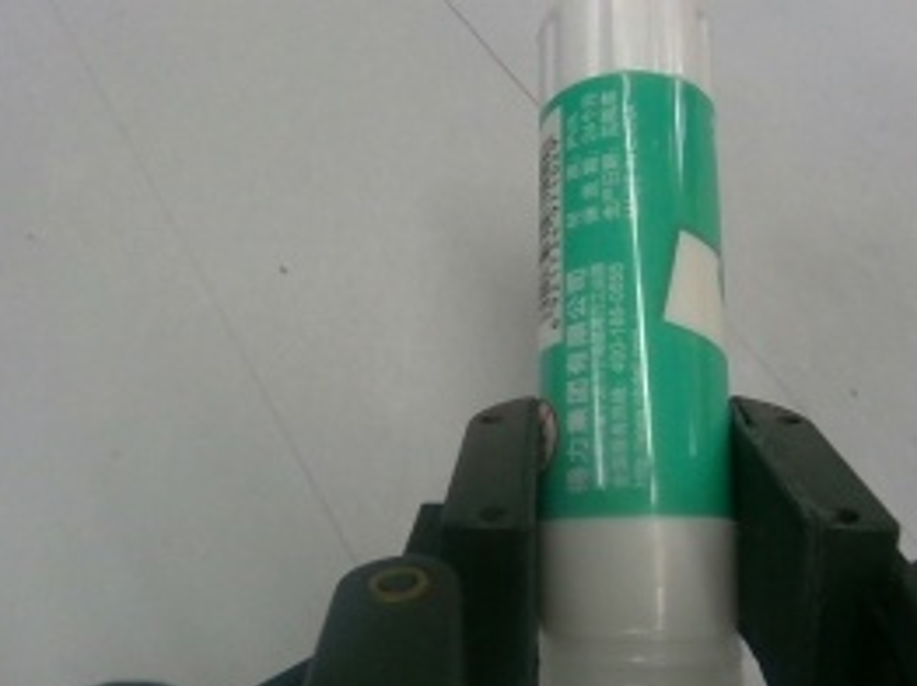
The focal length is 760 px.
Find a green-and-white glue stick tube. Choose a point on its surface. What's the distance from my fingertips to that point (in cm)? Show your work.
Where the fingertips would meet: at (626, 463), depth ≈ 11.2 cm
Green-and-white glue stick tube: at (642, 663), depth ≈ 8.4 cm
Forward = object depth − fingertip depth = 8.4 − 11.2 = -2.8 cm
Right of the fingertips ≈ 0.0 cm
Down from the fingertips ≈ 2.0 cm
Straight-line distance = √(forward² + right² + down²) = √((-2.8)² + 0.0² + 2.0²) = 3.4 cm
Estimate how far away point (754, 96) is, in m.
0.18
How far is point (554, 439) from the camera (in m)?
0.09
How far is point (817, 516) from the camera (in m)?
0.07
